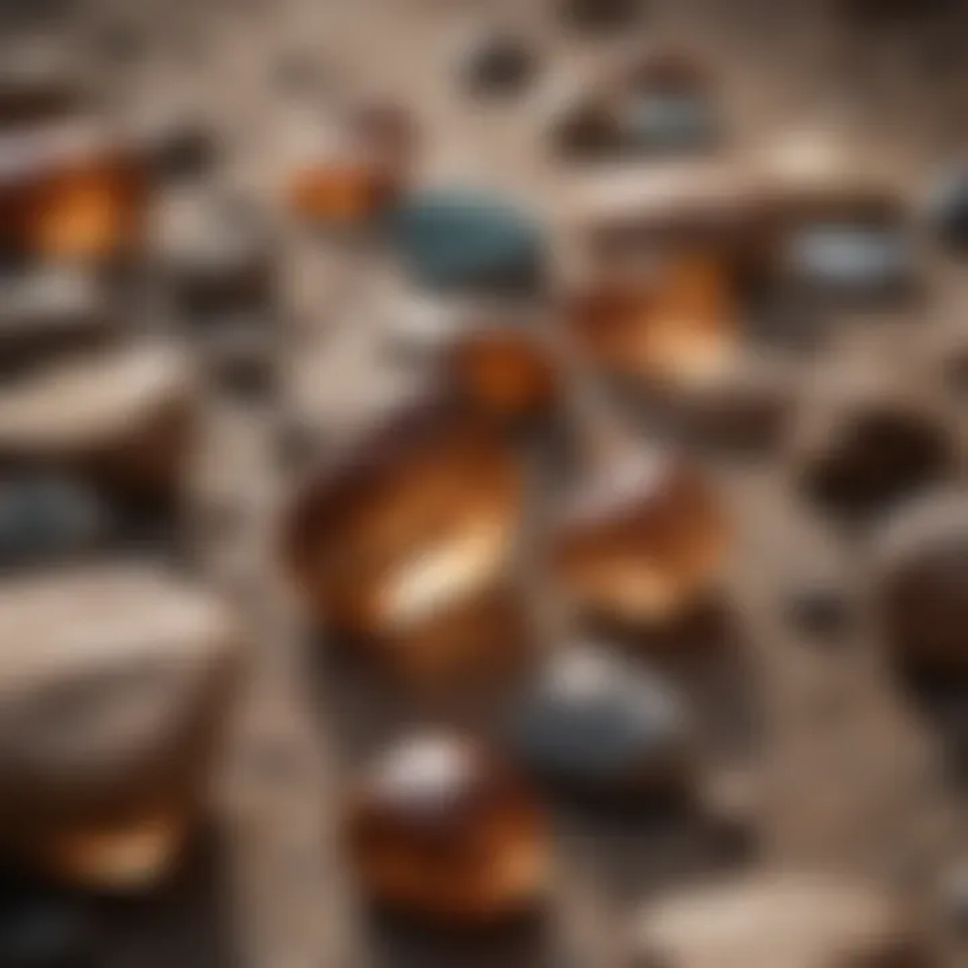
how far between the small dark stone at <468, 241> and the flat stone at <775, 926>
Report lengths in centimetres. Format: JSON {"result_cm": 14.5}
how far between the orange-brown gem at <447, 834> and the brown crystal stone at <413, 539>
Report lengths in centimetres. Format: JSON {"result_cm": 5.2}
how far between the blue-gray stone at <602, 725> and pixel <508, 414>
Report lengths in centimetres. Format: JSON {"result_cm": 7.6}
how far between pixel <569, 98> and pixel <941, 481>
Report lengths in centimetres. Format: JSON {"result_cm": 11.2}
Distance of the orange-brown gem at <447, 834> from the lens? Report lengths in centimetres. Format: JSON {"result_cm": 34.7}
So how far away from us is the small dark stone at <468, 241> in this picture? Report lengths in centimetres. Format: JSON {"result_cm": 45.7}
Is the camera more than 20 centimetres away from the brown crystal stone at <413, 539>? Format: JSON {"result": true}
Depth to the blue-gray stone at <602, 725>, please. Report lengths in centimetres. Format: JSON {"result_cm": 36.6}
